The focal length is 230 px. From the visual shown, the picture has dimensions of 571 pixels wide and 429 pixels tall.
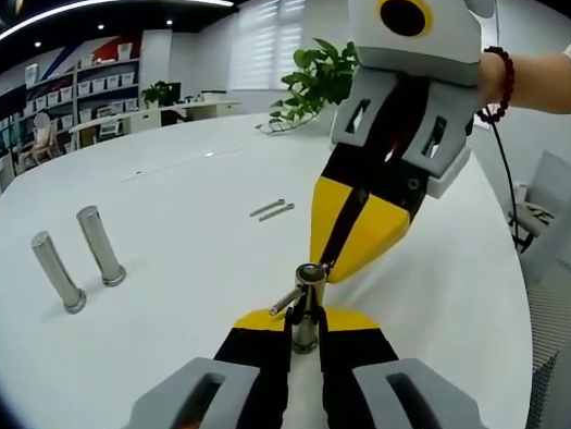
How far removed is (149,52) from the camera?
3387 mm

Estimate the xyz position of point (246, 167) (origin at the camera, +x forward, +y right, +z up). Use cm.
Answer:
(40.0, -7.0, 8.4)

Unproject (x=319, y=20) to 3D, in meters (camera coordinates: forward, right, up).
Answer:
(2.128, 0.377, 2.465)

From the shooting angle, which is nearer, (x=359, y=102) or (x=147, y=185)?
(x=359, y=102)

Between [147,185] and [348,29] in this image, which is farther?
[348,29]

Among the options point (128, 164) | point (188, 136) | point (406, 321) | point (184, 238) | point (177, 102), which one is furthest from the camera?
point (177, 102)

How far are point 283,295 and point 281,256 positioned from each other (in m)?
0.04

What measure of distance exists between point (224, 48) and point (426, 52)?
4.79 m

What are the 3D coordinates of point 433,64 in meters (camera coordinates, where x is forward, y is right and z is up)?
(0.083, 0.077, 0.079)

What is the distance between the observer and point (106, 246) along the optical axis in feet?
0.46

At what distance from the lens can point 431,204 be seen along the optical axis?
308 mm

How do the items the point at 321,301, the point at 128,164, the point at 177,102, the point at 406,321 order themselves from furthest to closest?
the point at 177,102, the point at 128,164, the point at 406,321, the point at 321,301

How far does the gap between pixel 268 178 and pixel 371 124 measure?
0.850 ft

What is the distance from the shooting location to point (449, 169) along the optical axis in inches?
3.37

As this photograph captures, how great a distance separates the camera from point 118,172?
368 millimetres

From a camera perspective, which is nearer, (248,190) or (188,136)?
(248,190)

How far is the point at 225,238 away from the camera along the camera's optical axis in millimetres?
217

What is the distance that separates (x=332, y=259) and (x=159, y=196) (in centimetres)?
27.1

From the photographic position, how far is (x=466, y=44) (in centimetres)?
5.9

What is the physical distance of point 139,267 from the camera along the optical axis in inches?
6.71

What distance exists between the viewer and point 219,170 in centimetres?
38.3

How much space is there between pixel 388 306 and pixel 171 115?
391.7 cm

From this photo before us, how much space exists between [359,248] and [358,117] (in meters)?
0.07
